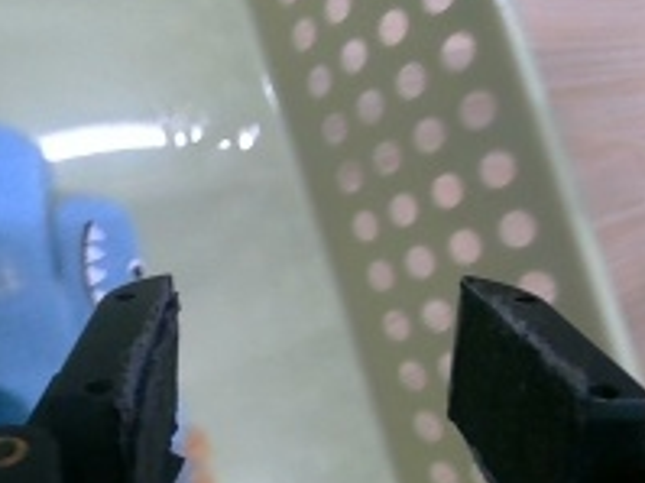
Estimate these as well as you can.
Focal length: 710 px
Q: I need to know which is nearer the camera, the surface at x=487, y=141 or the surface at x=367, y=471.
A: The surface at x=487, y=141.
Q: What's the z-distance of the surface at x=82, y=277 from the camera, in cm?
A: 15.7 cm.
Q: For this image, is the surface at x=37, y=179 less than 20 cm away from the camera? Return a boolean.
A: True
